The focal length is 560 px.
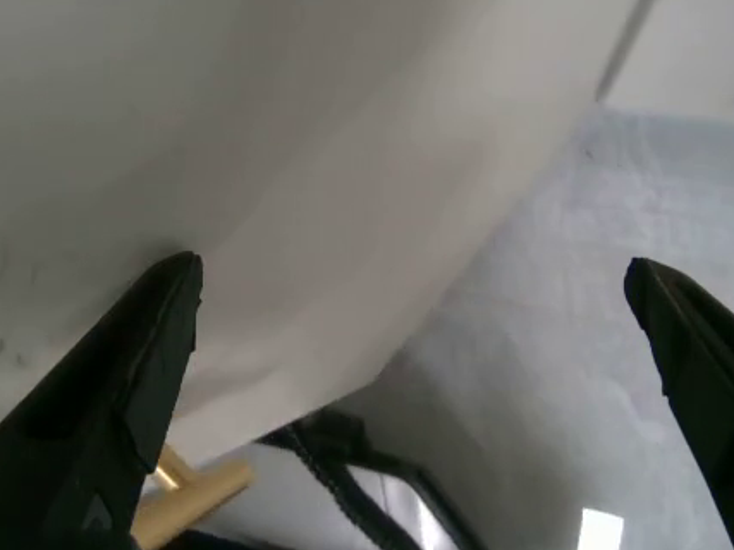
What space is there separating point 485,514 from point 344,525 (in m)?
0.317

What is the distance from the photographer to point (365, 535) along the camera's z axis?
0.501 metres

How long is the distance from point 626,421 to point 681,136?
1.219ft

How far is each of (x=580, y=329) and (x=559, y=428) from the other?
132 mm

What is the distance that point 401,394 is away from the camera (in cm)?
77.4

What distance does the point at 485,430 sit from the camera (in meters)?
0.740

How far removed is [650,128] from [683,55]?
0.229m

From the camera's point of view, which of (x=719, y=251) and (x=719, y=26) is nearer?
(x=719, y=26)

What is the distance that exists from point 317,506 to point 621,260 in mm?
486

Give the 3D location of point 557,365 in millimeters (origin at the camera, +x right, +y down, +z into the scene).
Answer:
(248, 118, 727)

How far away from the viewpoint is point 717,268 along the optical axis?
699 millimetres

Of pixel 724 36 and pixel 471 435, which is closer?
pixel 724 36

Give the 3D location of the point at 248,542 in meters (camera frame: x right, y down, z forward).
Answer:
(-0.112, 0.253, 0.529)

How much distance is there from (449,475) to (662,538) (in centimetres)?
27.5

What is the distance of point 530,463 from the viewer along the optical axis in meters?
0.730

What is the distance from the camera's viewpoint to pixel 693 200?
0.708 m

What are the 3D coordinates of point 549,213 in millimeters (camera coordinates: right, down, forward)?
(241, -81, 746)

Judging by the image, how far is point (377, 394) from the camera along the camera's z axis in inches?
30.84

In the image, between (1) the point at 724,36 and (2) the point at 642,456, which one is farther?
(2) the point at 642,456

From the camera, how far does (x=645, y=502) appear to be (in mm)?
700

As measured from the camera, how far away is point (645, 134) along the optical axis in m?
0.724
